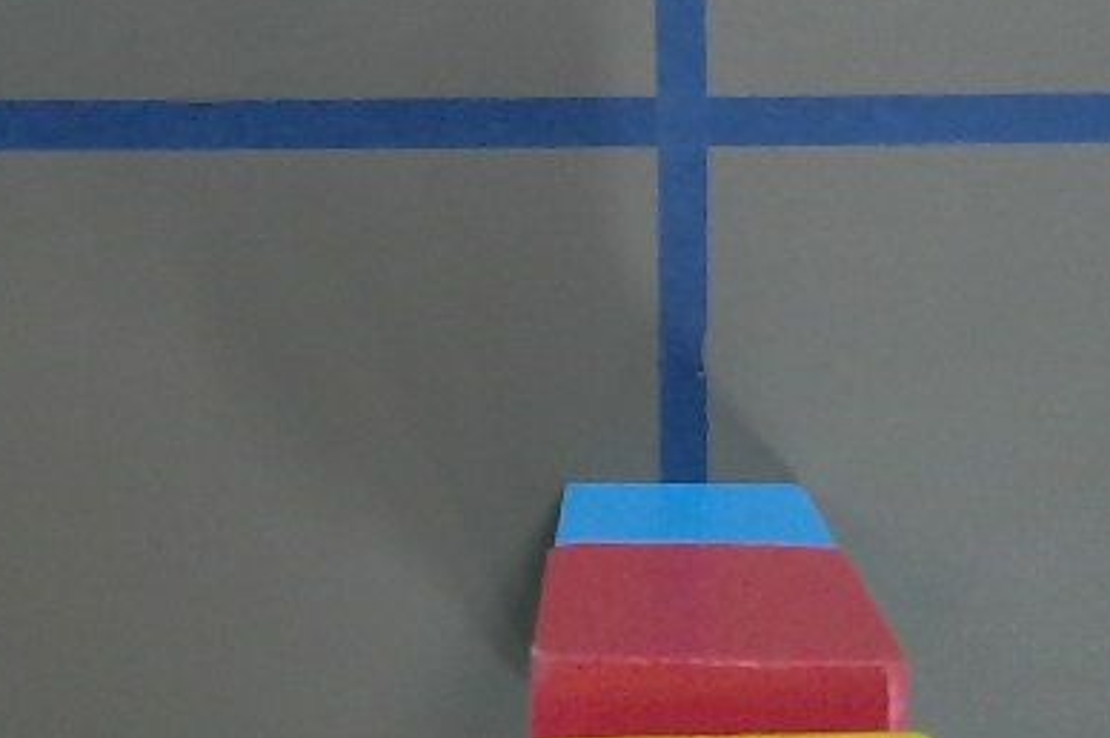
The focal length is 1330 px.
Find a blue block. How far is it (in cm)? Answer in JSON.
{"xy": [605, 513], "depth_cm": 24.6}
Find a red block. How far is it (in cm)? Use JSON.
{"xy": [662, 636], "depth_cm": 18.5}
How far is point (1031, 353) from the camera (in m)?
0.270
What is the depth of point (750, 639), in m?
0.186
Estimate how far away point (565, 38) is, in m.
0.262
